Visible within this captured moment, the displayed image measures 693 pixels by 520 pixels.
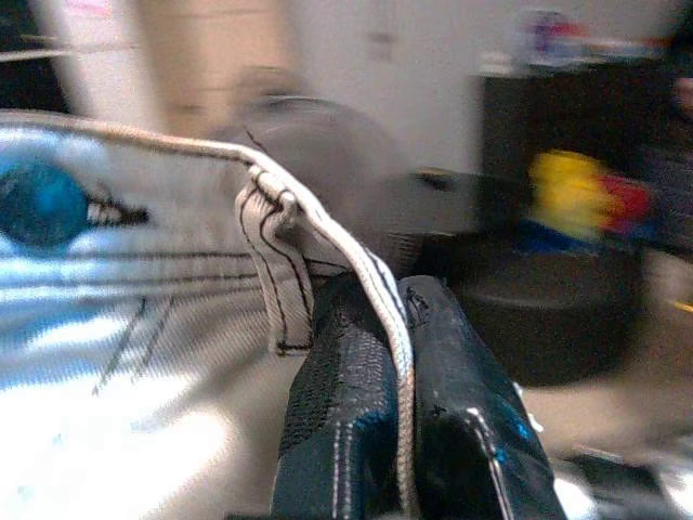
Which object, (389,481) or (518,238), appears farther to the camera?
(518,238)

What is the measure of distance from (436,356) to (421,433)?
0.035ft

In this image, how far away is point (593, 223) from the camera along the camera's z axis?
1.09 meters

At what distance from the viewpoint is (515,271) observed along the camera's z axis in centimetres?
90.8

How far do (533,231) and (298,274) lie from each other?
3.385 feet

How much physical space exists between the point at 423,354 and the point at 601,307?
3.161 ft

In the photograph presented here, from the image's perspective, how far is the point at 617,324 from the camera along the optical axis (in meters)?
0.89

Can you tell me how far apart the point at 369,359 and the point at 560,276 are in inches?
37.58

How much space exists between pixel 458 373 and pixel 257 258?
0.05 meters

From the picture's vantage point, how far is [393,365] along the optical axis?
63 mm

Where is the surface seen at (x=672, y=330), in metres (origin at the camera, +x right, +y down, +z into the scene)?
(0.695, 0.158, 0.932)

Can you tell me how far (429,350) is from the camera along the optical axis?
6.3 cm

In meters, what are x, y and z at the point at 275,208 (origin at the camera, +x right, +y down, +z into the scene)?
(-0.013, -0.009, 0.080)

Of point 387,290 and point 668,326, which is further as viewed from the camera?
point 668,326

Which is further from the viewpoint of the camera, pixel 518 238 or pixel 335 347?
pixel 518 238

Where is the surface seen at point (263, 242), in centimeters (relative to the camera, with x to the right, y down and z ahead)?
(-1.7, -0.3, 8.7)

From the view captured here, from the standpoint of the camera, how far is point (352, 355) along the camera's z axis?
0.06 meters

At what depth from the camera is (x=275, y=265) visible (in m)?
0.09

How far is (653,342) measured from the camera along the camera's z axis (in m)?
0.93

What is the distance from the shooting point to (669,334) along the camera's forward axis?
0.93m
